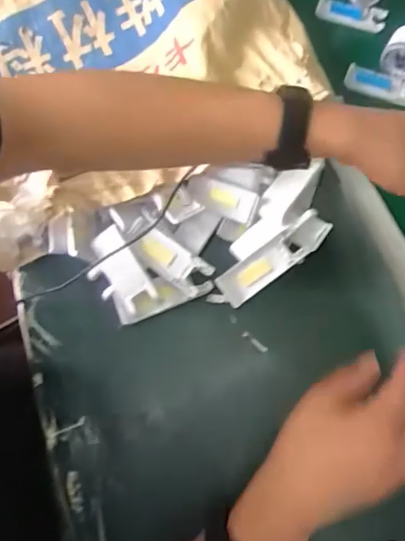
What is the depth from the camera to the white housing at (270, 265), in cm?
53.8
